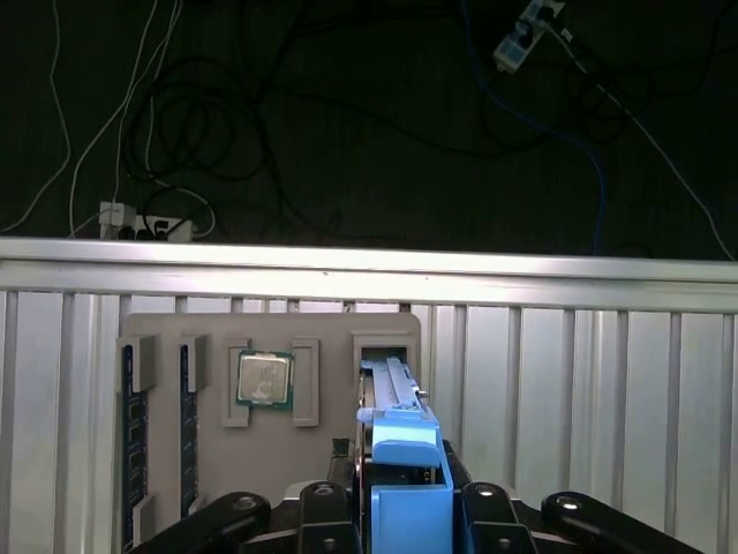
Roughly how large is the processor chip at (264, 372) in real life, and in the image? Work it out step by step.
Real size: about 3.5 cm
Endpoints: (263, 404), (266, 353)
Apparent size = sqrt((266 - 263)^2 + (404 - 353)^2) = 51 px
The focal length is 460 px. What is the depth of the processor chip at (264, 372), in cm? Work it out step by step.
Depth = focal length * real size / apparent size = 460 * 3.5 / 51 = 31.6 cm
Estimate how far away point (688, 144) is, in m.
1.18
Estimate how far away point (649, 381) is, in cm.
33.1
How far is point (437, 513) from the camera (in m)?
0.11
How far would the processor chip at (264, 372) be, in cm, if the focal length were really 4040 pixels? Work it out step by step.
Depth = focal length * real size / apparent size = 4040 * 3.5 / 51 = 277.3 cm
